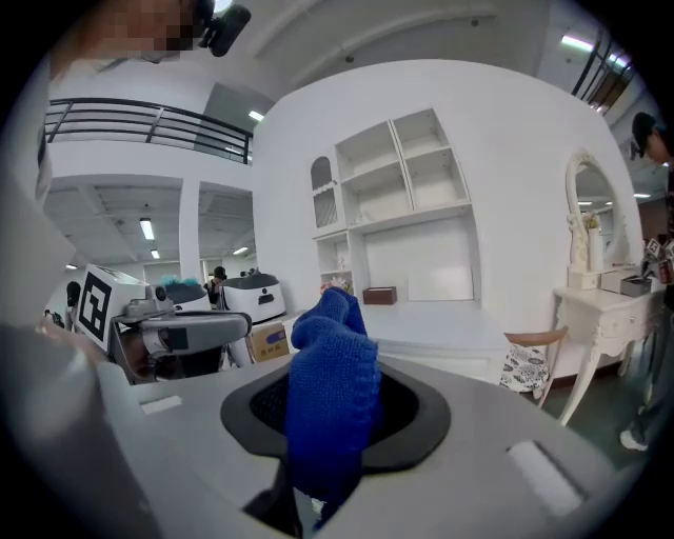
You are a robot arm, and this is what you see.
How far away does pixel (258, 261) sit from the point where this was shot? roughly 2.10 m
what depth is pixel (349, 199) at roughly 1.03 m
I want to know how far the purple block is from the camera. not in the image
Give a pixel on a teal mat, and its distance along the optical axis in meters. not visible
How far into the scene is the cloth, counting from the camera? roughly 0.06 m
